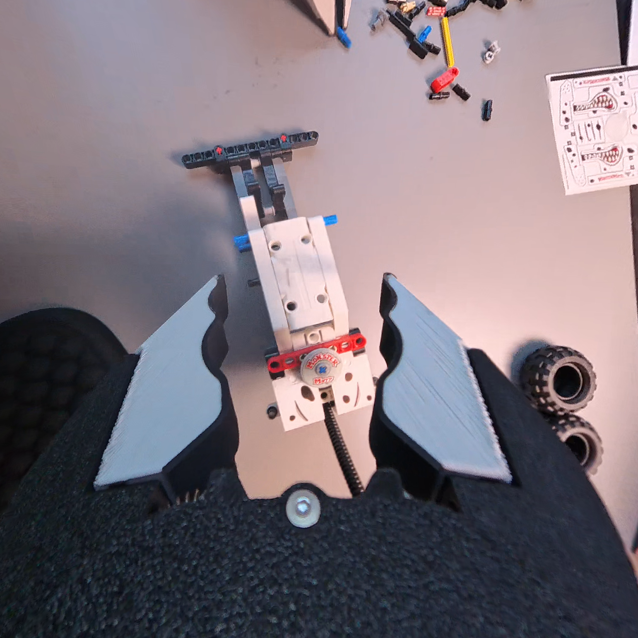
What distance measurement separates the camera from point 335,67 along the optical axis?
0.806ft

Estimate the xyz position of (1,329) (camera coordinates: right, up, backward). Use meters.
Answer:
(-0.209, -0.006, -0.197)

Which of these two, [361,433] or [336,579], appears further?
[361,433]

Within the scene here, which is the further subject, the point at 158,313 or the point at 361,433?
the point at 361,433

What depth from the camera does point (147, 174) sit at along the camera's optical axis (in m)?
0.225

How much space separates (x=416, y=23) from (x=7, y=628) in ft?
1.253

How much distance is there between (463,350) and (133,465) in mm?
88

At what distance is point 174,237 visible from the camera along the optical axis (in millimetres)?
230

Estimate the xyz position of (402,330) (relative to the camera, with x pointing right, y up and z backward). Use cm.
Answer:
(2.6, -0.3, -10.1)

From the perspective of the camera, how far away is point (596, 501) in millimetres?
60

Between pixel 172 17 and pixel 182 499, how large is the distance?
1.050 feet

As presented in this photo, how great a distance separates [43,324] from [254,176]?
0.179m

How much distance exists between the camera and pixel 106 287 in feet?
0.730

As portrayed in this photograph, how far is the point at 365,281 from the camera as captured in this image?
25.6cm

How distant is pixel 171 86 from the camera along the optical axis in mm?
225

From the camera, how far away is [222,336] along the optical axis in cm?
10.3

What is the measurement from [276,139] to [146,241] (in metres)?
0.124

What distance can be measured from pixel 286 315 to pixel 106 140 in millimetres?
200

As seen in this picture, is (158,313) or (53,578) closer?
(53,578)

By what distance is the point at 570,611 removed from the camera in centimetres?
4.7

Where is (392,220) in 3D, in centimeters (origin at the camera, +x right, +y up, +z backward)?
(6.0, 8.3, -25.8)
